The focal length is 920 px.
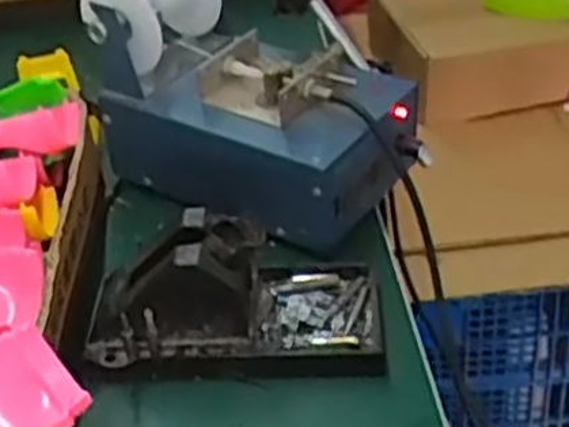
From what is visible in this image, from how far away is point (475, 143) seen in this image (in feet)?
3.098

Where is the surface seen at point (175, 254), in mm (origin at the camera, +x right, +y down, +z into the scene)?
(-55, 21, 462)

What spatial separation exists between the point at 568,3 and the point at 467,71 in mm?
147

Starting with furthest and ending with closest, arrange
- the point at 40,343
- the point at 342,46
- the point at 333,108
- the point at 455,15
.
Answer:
the point at 455,15 → the point at 342,46 → the point at 333,108 → the point at 40,343

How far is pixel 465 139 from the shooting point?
3.210 feet

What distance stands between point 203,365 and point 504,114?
0.602 meters

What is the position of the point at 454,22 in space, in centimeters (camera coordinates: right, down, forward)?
(17.2, -19.4, 94.8)

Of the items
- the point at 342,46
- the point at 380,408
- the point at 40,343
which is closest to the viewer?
the point at 40,343

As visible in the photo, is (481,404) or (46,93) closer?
(46,93)

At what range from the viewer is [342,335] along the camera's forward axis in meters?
0.501

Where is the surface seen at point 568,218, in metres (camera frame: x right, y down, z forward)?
(0.257, 0.004, 0.847)

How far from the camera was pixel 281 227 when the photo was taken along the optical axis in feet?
1.840

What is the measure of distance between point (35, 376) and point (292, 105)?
0.230m

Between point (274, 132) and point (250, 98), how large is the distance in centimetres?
3.8

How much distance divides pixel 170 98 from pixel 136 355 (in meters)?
0.172

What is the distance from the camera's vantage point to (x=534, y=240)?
2.742ft

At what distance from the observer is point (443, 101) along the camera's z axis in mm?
980

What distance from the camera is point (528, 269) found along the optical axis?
31.87 inches

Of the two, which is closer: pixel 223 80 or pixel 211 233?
pixel 211 233

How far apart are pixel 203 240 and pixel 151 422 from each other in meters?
0.097

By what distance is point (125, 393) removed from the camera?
0.484 meters

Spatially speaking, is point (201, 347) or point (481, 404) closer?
point (201, 347)

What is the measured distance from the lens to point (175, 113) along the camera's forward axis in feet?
1.843
